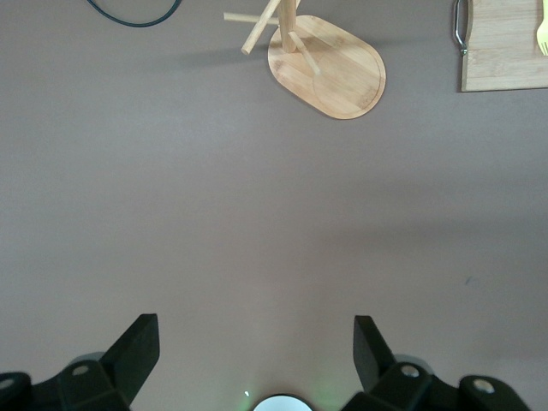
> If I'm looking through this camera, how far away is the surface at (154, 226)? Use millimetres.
It's roughly 665 millimetres from the lens.
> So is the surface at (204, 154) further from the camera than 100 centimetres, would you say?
No
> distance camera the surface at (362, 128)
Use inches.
Depth: 24.0 inches.
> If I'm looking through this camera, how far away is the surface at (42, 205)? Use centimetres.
Depth: 66.9 centimetres.
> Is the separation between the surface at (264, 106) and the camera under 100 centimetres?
Yes
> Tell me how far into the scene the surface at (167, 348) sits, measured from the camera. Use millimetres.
Around 713 millimetres.
